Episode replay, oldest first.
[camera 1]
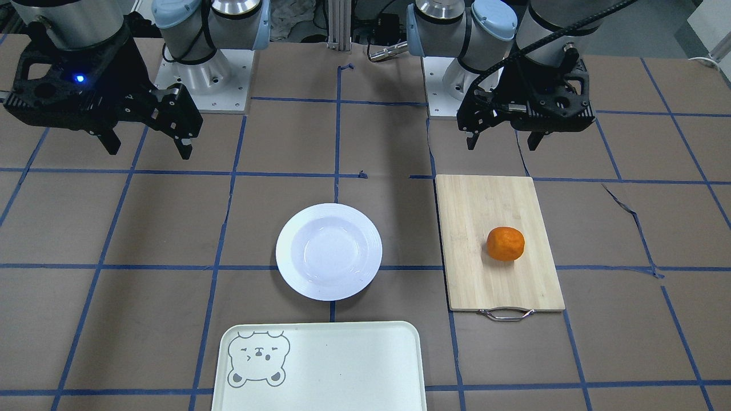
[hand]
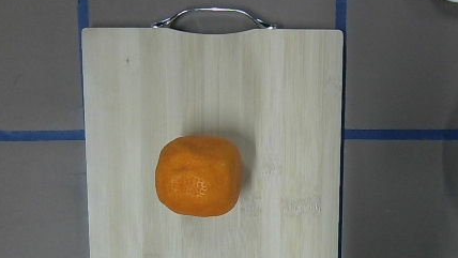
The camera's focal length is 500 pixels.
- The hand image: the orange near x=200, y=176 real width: 74 mm
